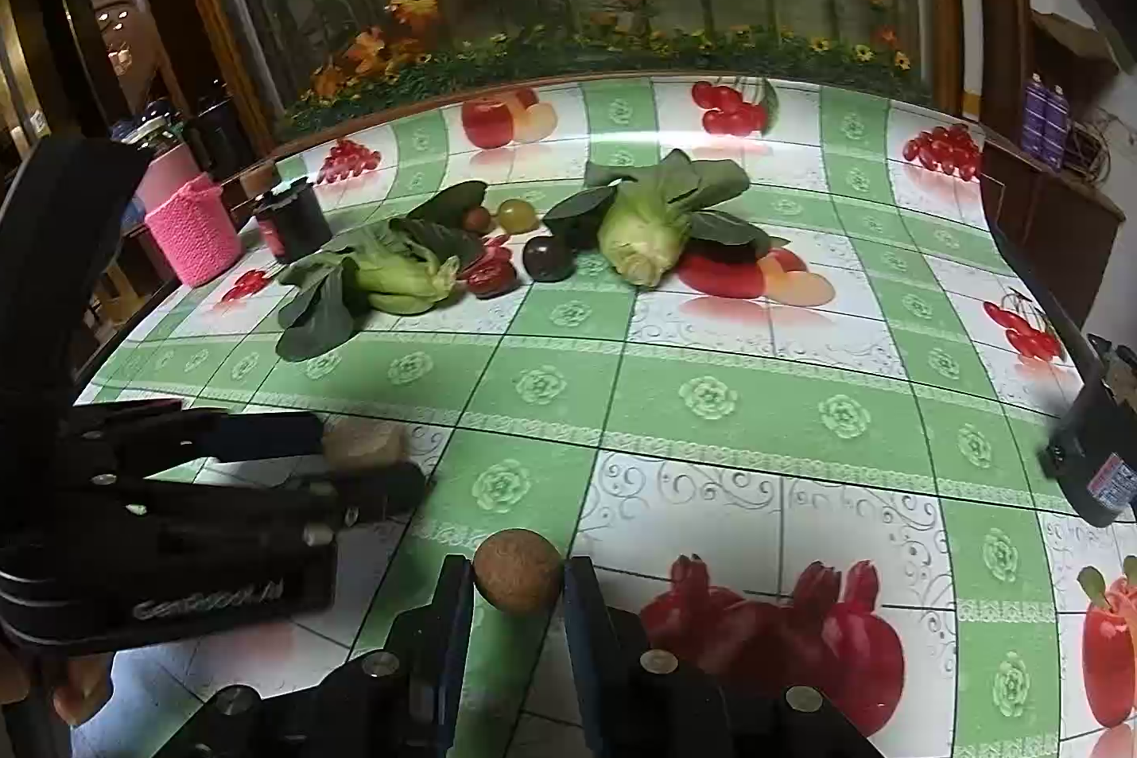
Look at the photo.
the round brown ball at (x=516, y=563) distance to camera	113 millimeters
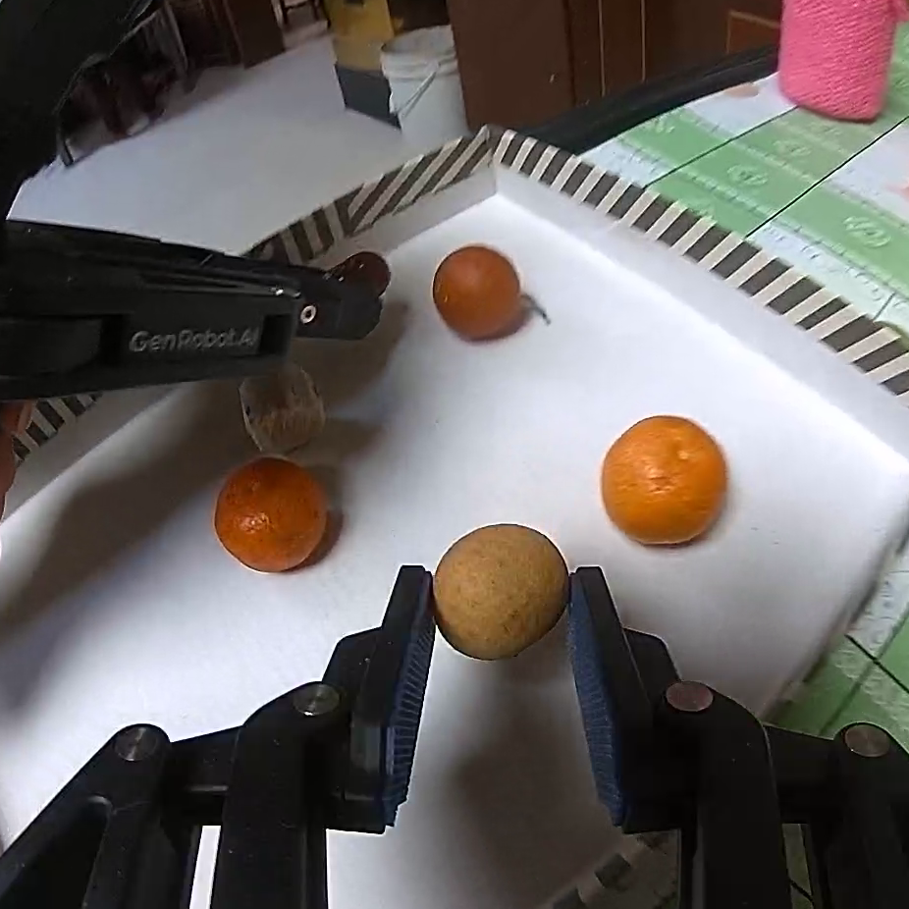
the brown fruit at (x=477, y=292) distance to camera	197 millimeters
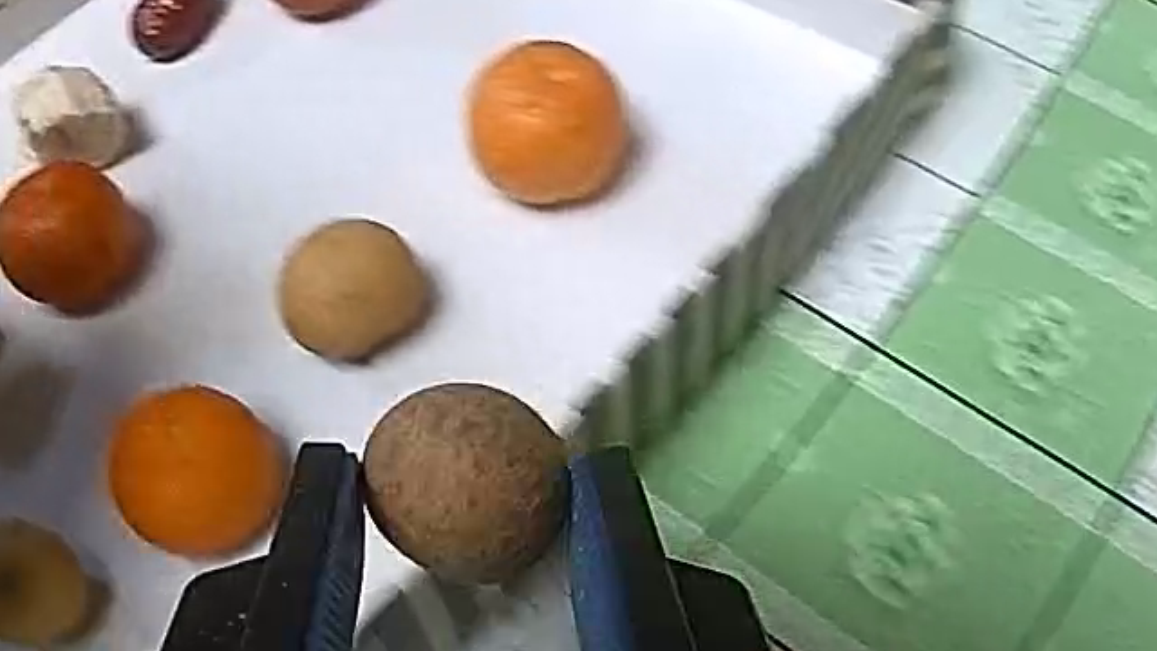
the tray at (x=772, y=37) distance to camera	260 millimeters
